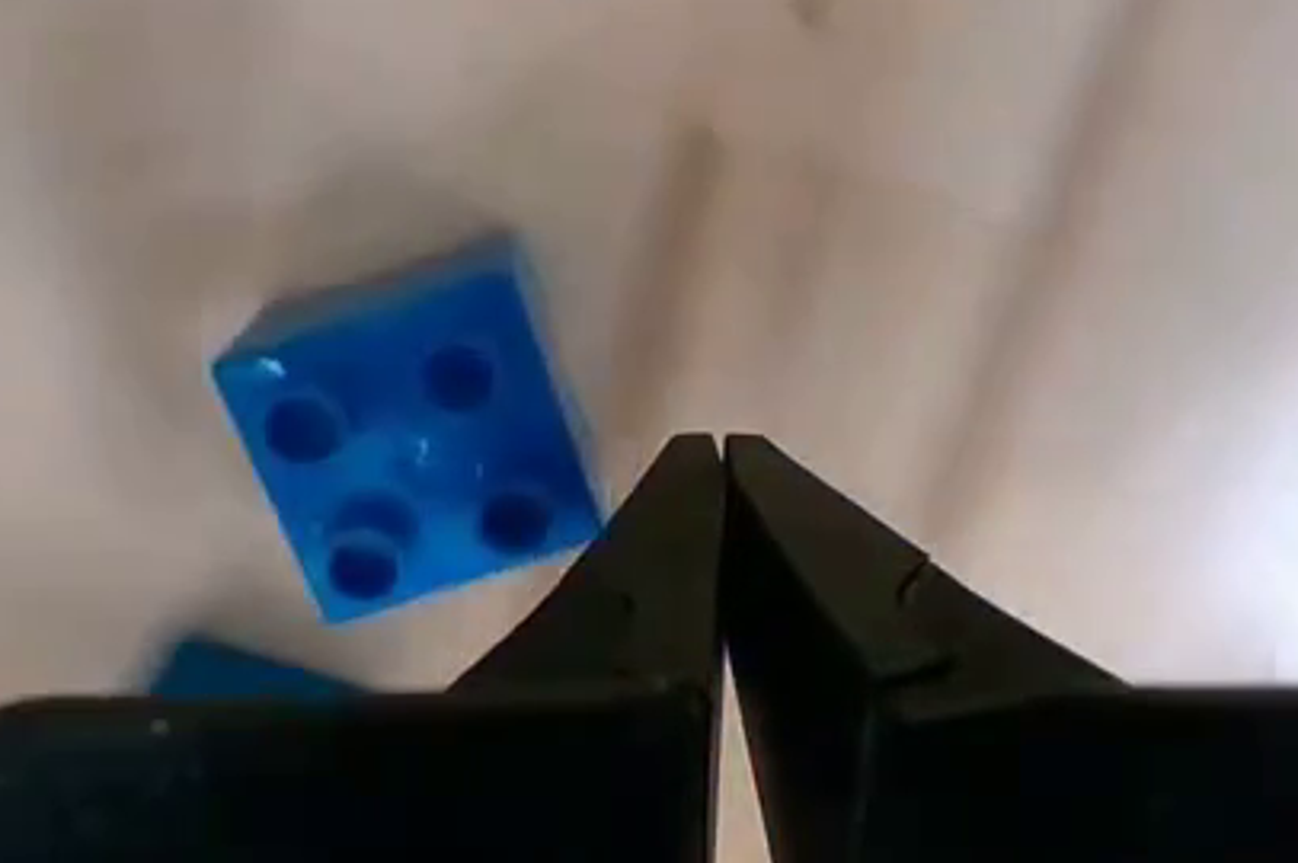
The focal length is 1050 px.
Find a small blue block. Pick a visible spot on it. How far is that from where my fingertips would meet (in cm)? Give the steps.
Where the fingertips would meet: pixel (732, 477), depth: about 10.9 cm
Small blue block: pixel (388, 381), depth: about 10.6 cm
Ahead = object depth - fingertip depth = 10.6 - 10.9 = -0.3 cm
Right of the fingertips: about -3.5 cm
Down from the fingertips: about -1.0 cm
Distance = sqrt(ahead^2 + right^2 + down^2) = sqrt((-0.3)^2 + (-3.5)^2 + (-1.0)^2) = 3.7 cm
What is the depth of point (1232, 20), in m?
0.12
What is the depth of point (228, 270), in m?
0.12
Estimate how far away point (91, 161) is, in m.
0.11
